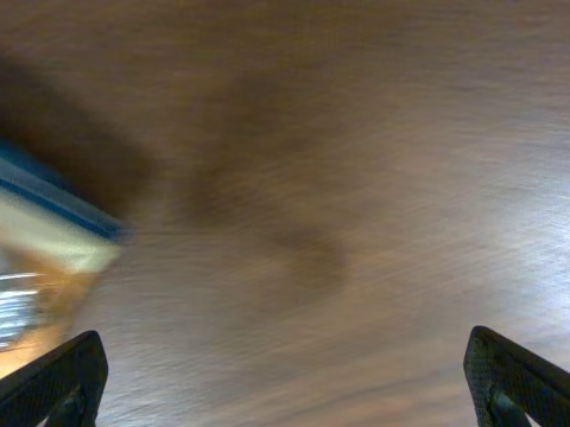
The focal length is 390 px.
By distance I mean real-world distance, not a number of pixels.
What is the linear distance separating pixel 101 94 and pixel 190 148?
0.032 meters

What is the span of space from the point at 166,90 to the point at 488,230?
11.0 centimetres

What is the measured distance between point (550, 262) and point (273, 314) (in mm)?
92

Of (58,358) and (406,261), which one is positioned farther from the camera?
(406,261)

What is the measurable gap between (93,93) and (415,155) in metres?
0.101

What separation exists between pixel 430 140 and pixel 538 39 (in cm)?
4.2

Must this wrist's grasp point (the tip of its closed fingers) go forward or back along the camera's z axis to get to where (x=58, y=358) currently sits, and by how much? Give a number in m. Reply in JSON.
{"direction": "back", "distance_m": 0.018}

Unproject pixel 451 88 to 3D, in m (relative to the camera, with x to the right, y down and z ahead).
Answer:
(0.050, -0.038, 0.115)

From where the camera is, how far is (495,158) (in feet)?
0.387

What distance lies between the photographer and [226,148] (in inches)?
4.74

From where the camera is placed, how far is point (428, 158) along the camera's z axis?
4.67 inches

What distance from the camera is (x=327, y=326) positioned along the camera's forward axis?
5.13 inches

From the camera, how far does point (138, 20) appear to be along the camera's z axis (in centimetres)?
11.4

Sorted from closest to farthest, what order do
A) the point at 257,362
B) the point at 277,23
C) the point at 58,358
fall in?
the point at 58,358
the point at 277,23
the point at 257,362

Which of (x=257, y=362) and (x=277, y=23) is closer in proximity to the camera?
(x=277, y=23)

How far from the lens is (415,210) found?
12.2cm

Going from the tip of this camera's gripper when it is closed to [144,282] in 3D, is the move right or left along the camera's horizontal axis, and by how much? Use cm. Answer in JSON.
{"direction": "left", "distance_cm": 4.7}

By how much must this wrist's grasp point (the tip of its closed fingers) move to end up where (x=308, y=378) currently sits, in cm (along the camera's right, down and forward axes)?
(0.8, 2.4, 3.9)

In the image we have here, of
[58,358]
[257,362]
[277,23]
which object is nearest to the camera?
[58,358]

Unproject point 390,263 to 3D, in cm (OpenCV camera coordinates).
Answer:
(3.4, 1.6, 12.5)

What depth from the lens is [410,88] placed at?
4.53 inches

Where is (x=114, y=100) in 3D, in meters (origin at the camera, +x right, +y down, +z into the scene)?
(-0.052, -0.035, 0.119)

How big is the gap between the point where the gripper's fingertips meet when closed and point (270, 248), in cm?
3.8

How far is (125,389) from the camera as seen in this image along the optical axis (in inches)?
5.43

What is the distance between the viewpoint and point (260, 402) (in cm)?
13.7
